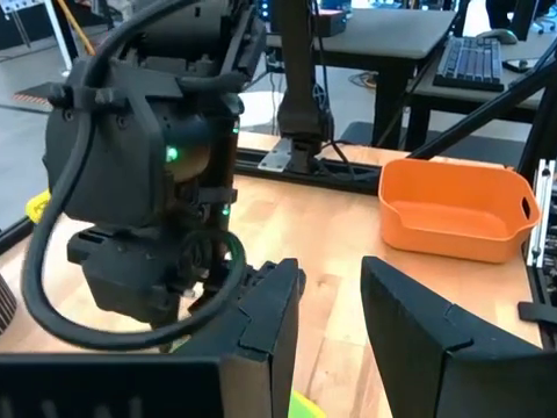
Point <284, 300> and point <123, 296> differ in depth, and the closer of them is point <284, 300>.
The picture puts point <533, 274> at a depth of 47.5 cm.
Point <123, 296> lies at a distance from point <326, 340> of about 26.7 cm.
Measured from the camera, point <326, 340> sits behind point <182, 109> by 22.2 cm.
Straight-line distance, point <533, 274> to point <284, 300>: 52.5 cm.
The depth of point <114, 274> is 21.0 cm.
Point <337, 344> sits 41.2 cm from the camera.
